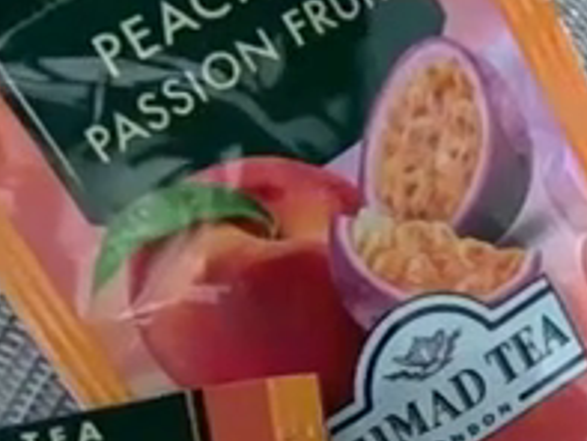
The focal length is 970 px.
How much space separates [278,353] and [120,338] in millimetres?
16

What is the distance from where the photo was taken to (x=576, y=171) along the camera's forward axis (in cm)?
11.0

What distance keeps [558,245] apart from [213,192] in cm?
3.9

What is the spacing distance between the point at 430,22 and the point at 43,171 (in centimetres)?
4.5

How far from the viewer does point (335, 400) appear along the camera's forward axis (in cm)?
10.3

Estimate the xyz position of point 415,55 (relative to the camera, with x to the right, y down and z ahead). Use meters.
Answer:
(0.014, -0.018, 0.110)

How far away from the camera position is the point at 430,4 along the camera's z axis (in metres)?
0.11

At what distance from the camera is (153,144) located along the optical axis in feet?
0.35

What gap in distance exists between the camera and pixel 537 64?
4.38 inches

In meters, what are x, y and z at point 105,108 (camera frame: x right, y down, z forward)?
(-0.019, -0.011, 0.106)

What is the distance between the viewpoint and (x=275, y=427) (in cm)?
9.9

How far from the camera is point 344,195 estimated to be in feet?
0.35

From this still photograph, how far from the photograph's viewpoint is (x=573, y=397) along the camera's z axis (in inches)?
4.11

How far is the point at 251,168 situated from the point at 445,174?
2.1 centimetres

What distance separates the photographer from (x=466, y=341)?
4.13 inches

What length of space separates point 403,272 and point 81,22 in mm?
43

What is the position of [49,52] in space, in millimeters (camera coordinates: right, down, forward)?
(-25, -17, 106)

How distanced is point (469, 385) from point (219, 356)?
0.090ft
